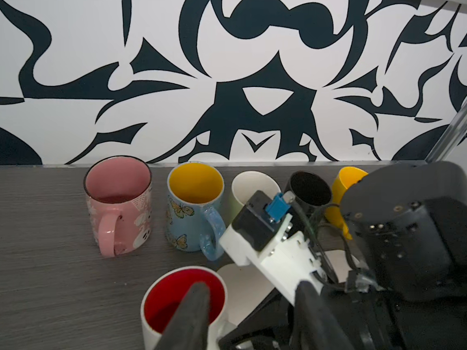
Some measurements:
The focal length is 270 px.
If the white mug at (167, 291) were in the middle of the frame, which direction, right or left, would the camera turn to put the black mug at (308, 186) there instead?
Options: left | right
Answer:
right
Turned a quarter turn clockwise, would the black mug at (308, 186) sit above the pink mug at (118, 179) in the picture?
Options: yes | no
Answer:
no
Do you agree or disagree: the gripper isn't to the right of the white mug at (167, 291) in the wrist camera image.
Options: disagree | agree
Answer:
disagree
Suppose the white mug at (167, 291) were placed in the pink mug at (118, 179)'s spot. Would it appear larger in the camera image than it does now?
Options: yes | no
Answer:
no
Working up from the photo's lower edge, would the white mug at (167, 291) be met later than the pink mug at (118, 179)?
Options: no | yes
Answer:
no
